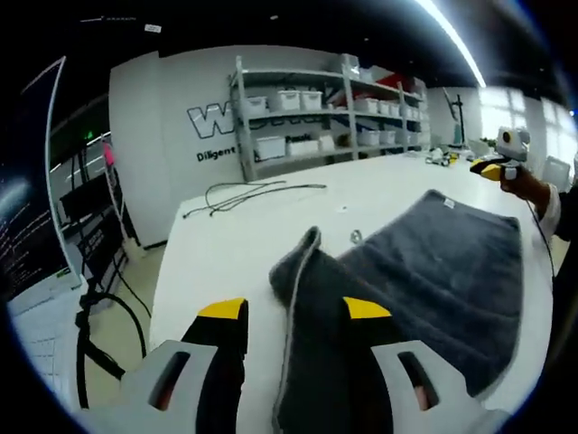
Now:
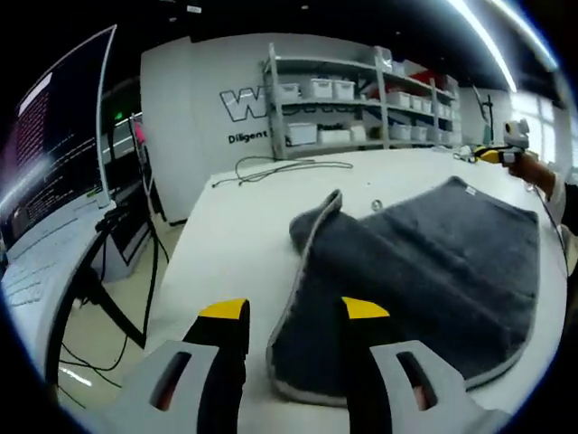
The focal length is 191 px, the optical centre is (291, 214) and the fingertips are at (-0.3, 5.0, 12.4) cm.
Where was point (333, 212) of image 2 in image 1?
[313, 254]
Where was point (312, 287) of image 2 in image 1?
[304, 345]
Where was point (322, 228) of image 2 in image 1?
[305, 277]
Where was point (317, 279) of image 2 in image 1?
[307, 339]
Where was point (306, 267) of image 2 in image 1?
[294, 329]
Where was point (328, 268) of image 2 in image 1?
[316, 325]
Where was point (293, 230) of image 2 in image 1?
[274, 282]
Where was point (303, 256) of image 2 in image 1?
[290, 315]
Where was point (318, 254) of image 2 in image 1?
[304, 311]
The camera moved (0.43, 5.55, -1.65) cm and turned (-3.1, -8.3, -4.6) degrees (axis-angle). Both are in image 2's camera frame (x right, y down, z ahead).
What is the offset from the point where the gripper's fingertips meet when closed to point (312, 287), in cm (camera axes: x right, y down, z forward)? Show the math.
Same point in image 1: (304, 345)
Lens distortion: too large to triangulate
Depth ≈ 18.4 cm
Right of the camera ≈ 2.2 cm
Down from the camera ≈ 7.4 cm
Offset = (right, down, depth) - fingertips = (2.2, 7.4, 18.4) - (-0.3, 5.0, 12.4) = (2.5, 2.4, 6.0) cm
Is that point where the fingertips would close? no
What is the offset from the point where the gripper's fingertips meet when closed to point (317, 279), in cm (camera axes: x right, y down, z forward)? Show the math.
Same point in image 1: (307, 339)
Lens distortion: too large to triangulate
Depth ≈ 19.3 cm
Right of the camera ≈ 2.8 cm
Down from the camera ≈ 7.0 cm
Offset = (right, down, depth) - fingertips = (2.8, 7.0, 19.3) - (-0.3, 5.0, 12.4) = (3.1, 2.0, 6.9) cm
Is that point where the fingertips would close? no
